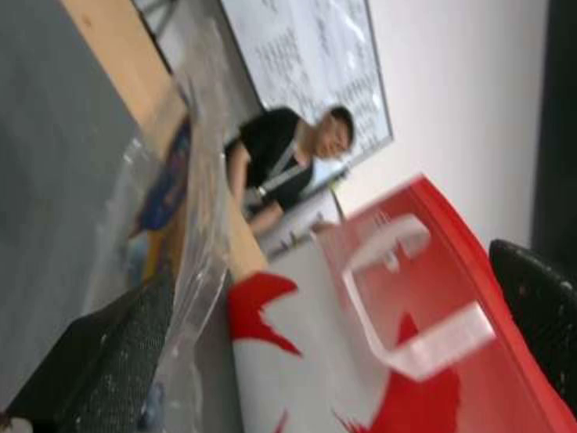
- the spot at [432, 3] vs the spot at [329, 145] nearer: the spot at [329, 145]
- sensor-to-spot at [108, 355] distance: 0.08 m
- further back: the spot at [34, 329] or the spot at [290, 55]: the spot at [290, 55]
- 3D dist the spot at [432, 3] to the spot at [246, 55]: 1.43 m
- the spot at [246, 55] depth value: 2.71 m
- the spot at [290, 55] to the spot at [108, 355] dist: 2.81 m
- the spot at [329, 145] / the spot at [34, 329] distance: 1.90 m
